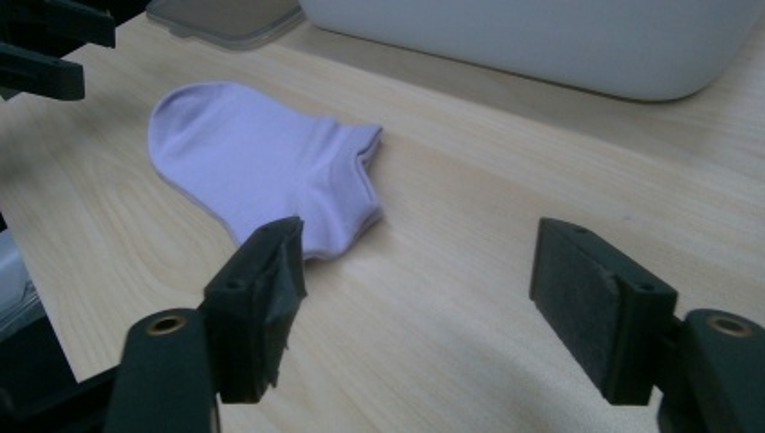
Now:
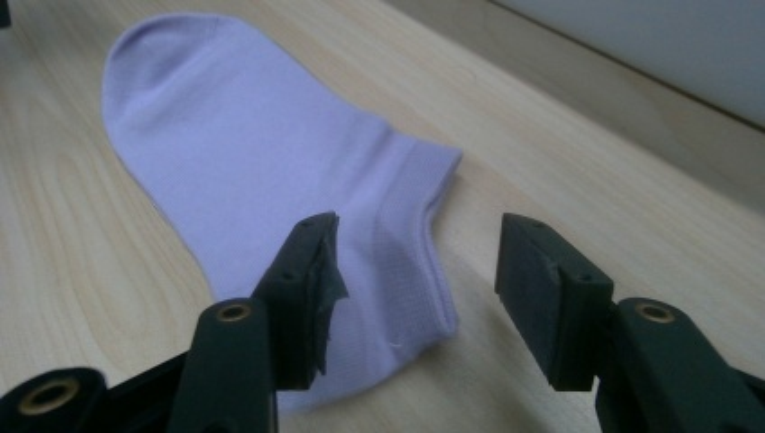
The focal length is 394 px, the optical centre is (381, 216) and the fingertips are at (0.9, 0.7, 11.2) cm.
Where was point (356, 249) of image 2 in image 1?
[319, 188]
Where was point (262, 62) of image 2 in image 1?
[253, 104]
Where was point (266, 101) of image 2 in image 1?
[257, 126]
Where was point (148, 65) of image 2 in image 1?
[178, 118]
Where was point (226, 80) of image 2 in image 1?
[230, 119]
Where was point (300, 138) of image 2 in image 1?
[281, 140]
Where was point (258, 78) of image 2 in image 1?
[252, 113]
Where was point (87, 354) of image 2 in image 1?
[150, 285]
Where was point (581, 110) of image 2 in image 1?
[461, 97]
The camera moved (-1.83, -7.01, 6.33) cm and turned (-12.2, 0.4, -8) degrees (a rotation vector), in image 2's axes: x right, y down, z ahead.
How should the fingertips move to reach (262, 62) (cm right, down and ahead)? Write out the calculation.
Same point in image 1: (253, 104)
Lens distortion: small
Without the rotation = (253, 104) rotated by (12.2, -0.4, 8) degrees = (262, -14)
Parallax in y = -14 − 62 = -76 px
Pixels from centre = -14 − 216 = -230 px
Depth = (focal length × move down − pixels from centre × move ahead) ÷ parallax = (394 × (-7.01) − (-230) × 6.33) ÷ (-76) = (-2761.94 − (-1455.9)) ÷ (-76) = -1306.04 ÷ (-76) = 17.2 cm
Right of the camera = (x − centre x) × depth ÷ focal length = (262 − 381) × 17.2 ÷ 394 = -5.2 cm
Down from the camera = (y − centre y) × depth ÷ focal length = (62 − 216) × 17.2 ÷ 394 = -6.7 cm
Offset = (right, down, depth) − fingertips = (-5.2, -6.7, 17.2) − (0.9, 0.7, 11.2) = (-6.1, -7.4, 6.0) cm
Would the fingertips close on that exact spot? no
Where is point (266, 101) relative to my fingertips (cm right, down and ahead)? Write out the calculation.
Same point in image 1: (257, 126)
Lens distortion: small
Without the rotation = (257, 126) rotated by (12.2, -0.4, 8) degrees = (265, 13)
Parallax in y = 13 − 101 = -88 px
Pixels from centre = 13 − 216 = -203 px
Depth = (focal length × move down − pixels from centre × move ahead) ÷ parallax = (394 × (-7.01) − (-203) × 6.33) ÷ (-88) = (-2761.94 − (-1284.99)) ÷ (-88) = -1476.95 ÷ (-88) = 16.8 cm
Right of the camera = (x − centre x) × depth ÷ focal length = (266 − 381) × 16.8 ÷ 394 = -4.9 cm
Down from the camera = (y − centre y) × depth ÷ focal length = (101 − 216) × 16.8 ÷ 394 = -4.9 cm
Offset = (right, down, depth) − fingertips = (-4.9, -4.9, 16.8) − (0.9, 0.7, 11.2) = (-5.8, -5.6, 5.6) cm
Would the fingertips close on that exact spot? no
